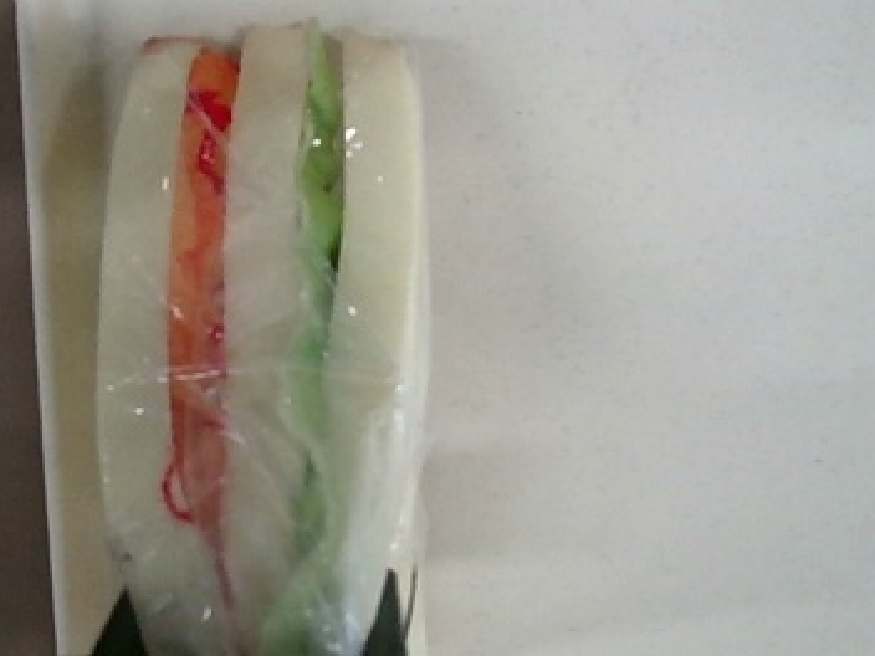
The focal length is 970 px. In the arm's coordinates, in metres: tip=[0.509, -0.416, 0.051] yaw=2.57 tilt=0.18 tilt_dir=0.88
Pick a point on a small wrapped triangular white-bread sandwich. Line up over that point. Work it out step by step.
Small wrapped triangular white-bread sandwich: pixel (257, 443)
Spot straight below the gripper: (265, 614)
Error right in the image ≈ 0.003 m
Error up in the image ≈ 0.046 m
Image right, in the arm's axes = (cos(yaw), sin(yaw)) = (cos(2.57), sin(2.57)) = (-0.841, 0.541)
Image up, in the arm's axes = (-sin(yaw), cos(yaw)) = (-0.541, -0.841)
Move = error right × image right + error up × image up = 0.003 × (-0.841, 0.541) + 0.046 × (-0.541, -0.841) = (-0.027, -0.037) m
New position = tip + move = (0.509, -0.416) + (-0.027, -0.037) = (0.482, -0.453) m
Length of the move = √((-0.027)² + (-0.037)²) = 0.046 m
Lined up before moving (within 0.02 m)? 0.046 ≥ 0.02, so no
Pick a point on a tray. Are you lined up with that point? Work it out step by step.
Tray: pixel (732, 70)
Spot straight below the gripper: (265, 614)
Error right in the image ≈ 0.086 m
Error up in the image ≈ 0.085 m
Image right, in the arm's axes = (cos(yaw), sin(yaw)) = (cos(2.57), sin(2.57)) = (-0.841, 0.541)
Image up, in the arm's axes = (-sin(yaw), cos(yaw)) = (-0.541, -0.841)
Move = error right × image right + error up × image up = 0.086 × (-0.841, 0.541) + 0.085 × (-0.541, -0.841) = (-0.118, -0.025) m
New position = tip + move = (0.509, -0.416) + (-0.118, -0.025) = (0.391, -0.441) m
Length of the move = √((-0.118)² + (-0.025)²) = 0.121 m
Lined up (within 0.02 m)? 0.121 ≥ 0.02, so no
